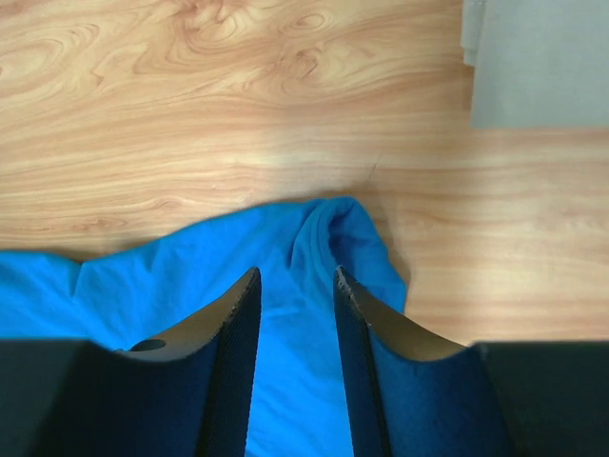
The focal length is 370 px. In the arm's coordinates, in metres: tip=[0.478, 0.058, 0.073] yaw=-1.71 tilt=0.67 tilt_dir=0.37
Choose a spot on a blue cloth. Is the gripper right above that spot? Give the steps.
Blue cloth: at (117, 300)
Spot straight below the gripper: (320, 253)
Offset right in the picture: about -0.161 m
Offset up in the picture: about -0.066 m
Picture right, in the arm's axes = (cos(yaw), sin(yaw)) = (cos(-1.71), sin(-1.71)) = (-0.139, -0.990)
Picture up, in the arm's axes = (-sin(yaw), cos(yaw)) = (0.990, -0.139)
Move = offset right * picture right + offset up * picture up = -0.161 * (-0.139, -0.990) + (-0.066) * (0.990, -0.139) = (-0.043, 0.169) m
Goal = tip + move = (0.478, 0.058) + (-0.043, 0.169) = (0.435, 0.227) m
Length of the move = sqrt((-0.043)^2 + 0.169^2) = 0.174 m
Lined up (within 0.02 m)? 0.174 >= 0.02, so no
